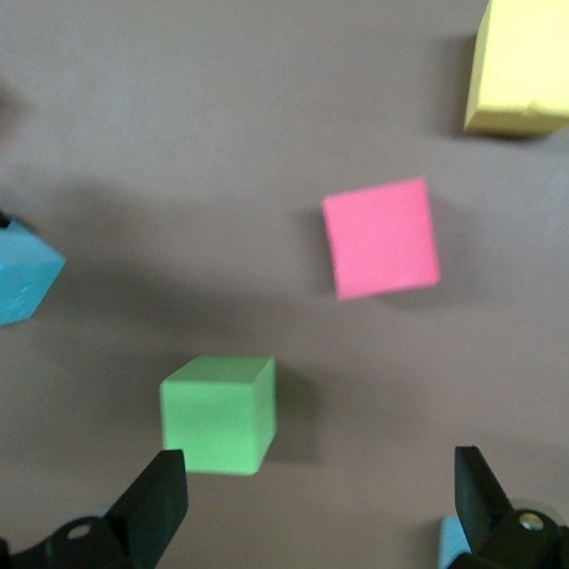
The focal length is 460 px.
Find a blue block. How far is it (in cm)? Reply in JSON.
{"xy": [14, 267], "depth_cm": 30.3}
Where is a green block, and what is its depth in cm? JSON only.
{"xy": [218, 400], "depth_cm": 28.0}
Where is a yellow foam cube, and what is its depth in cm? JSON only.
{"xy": [536, 46], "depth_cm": 23.9}
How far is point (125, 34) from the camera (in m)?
0.326
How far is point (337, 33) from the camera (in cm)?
30.9
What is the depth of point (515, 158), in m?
0.303
